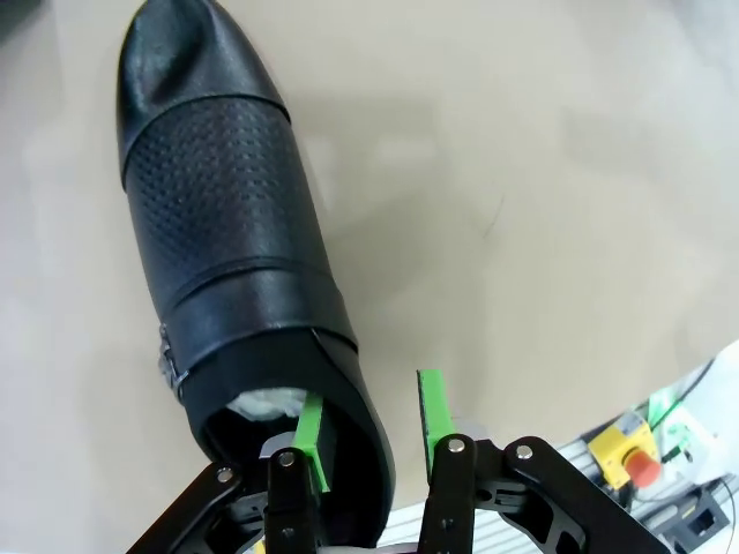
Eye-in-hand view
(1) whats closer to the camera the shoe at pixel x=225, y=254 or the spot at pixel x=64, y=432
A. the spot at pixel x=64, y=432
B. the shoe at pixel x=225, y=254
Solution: B
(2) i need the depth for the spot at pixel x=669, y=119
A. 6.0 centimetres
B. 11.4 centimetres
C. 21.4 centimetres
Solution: C
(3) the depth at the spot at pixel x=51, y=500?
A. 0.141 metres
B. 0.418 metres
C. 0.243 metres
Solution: C
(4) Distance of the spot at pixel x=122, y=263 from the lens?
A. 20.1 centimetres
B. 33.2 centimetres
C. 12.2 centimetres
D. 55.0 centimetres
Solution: A
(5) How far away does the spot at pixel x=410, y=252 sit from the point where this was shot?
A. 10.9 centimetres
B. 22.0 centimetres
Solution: B
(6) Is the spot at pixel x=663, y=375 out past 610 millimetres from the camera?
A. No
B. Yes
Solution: A
